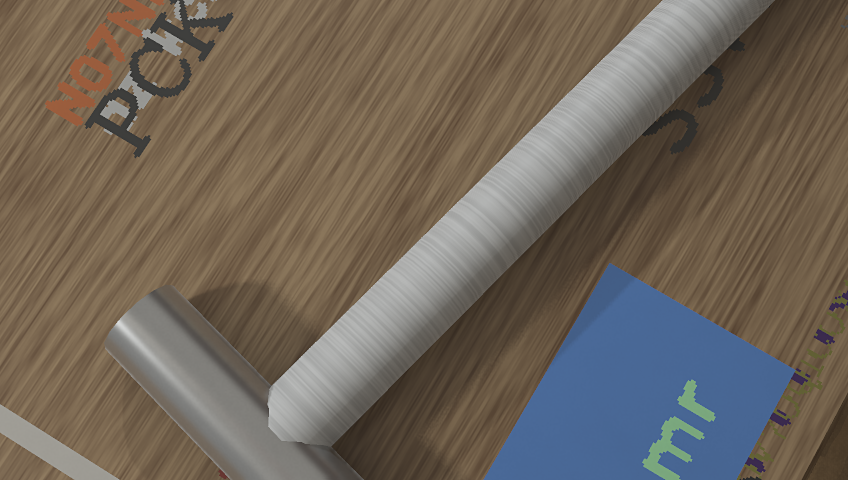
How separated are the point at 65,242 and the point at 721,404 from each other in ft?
0.679

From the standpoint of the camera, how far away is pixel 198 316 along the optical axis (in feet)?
1.232

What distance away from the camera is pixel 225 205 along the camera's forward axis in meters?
0.401

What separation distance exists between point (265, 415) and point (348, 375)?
26 mm

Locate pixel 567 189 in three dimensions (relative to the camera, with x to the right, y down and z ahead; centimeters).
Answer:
(4.2, -1.5, 37.9)

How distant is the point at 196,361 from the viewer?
364mm

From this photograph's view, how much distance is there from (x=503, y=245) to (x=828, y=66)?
0.410 ft

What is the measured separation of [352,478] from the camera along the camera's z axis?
0.363 meters

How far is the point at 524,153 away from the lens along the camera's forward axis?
37.9 centimetres

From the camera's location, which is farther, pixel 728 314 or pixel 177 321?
pixel 728 314

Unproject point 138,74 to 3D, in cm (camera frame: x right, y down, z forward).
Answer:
(-9.1, -5.3, 41.0)

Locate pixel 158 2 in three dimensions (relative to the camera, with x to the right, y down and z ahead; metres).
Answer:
(-0.086, -0.077, 0.415)

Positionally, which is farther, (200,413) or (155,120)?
(155,120)

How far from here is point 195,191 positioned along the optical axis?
402mm

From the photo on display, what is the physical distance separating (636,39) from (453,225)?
8.0cm

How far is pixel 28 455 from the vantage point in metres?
0.385

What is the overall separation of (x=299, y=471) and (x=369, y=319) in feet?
0.154

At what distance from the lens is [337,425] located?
0.366 meters

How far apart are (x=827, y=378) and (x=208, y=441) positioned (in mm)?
185

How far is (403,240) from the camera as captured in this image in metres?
0.398
